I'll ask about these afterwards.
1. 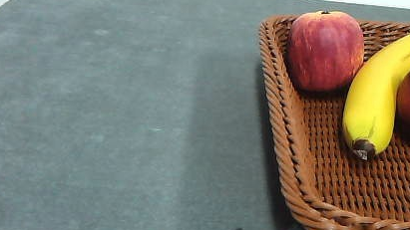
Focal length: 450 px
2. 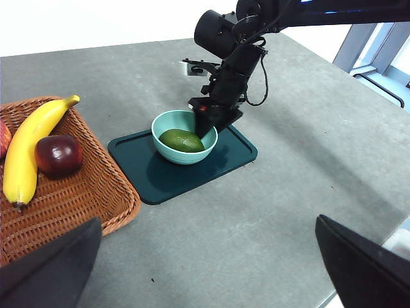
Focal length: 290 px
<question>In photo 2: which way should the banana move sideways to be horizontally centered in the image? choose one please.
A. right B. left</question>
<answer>A.</answer>
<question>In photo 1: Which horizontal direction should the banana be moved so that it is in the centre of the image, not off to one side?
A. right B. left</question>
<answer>B.</answer>
